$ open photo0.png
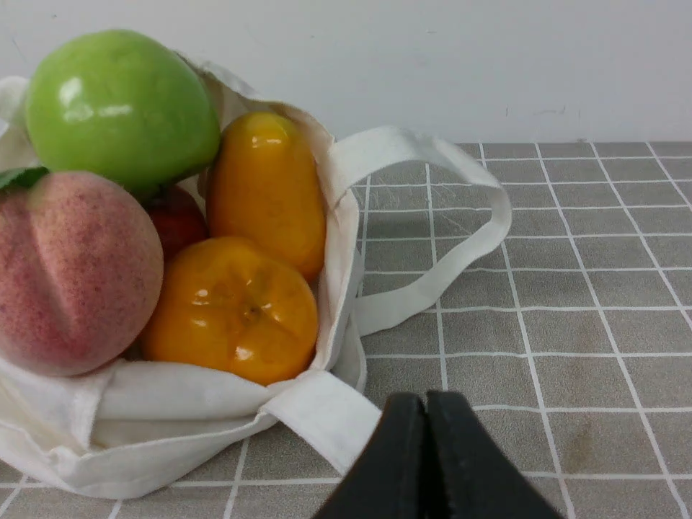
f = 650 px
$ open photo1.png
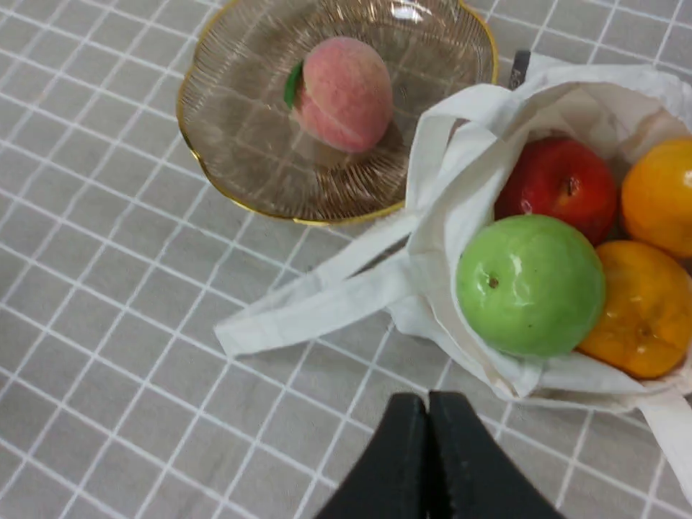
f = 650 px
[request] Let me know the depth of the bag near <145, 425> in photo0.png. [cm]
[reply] 27.4 centimeters or so.
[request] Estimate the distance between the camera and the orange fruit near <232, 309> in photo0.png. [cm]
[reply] Depth: 28.7 centimeters.
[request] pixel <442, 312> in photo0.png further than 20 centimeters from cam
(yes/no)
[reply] yes
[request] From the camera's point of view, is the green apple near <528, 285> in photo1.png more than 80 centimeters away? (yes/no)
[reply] no
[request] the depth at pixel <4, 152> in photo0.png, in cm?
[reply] 31.4 centimeters, roughly.
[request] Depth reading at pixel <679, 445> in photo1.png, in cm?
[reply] Pixel <679, 445> in photo1.png sits about 34.5 centimeters away.
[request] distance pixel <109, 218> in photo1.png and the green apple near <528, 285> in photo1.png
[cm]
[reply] I'd say 37.3 centimeters.
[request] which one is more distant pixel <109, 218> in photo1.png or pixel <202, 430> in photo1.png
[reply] I'd go with pixel <109, 218> in photo1.png.
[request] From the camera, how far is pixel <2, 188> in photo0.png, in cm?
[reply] Estimated at 24.9 centimeters.
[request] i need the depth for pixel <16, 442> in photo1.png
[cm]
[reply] Depth: 48.4 centimeters.
